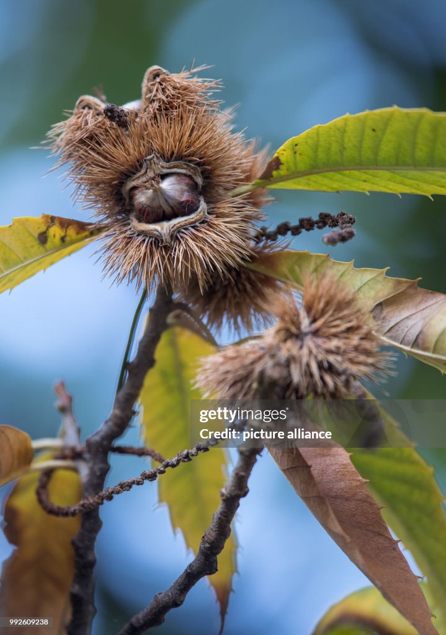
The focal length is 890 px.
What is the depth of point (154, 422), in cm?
37.9
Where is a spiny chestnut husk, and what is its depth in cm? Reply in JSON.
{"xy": [163, 179], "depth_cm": 31.7}
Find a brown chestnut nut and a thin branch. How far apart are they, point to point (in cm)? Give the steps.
Brown chestnut nut: pixel (165, 198), depth ~ 31.3 cm
Thin branch: pixel (120, 485), depth ~ 30.1 cm
Offset in the image plane ~ 10.0 cm
Depth offset = 31.3 - 30.1 = 1.2 cm
Distance = sqrt(offset in the image plane**2 + depth offset**2) = sqrt(10.0**2 + 1.2**2) = 10.1 cm
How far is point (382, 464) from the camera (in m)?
0.326
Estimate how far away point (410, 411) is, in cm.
33.7
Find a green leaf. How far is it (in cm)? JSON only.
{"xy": [176, 438], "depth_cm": 37.4}
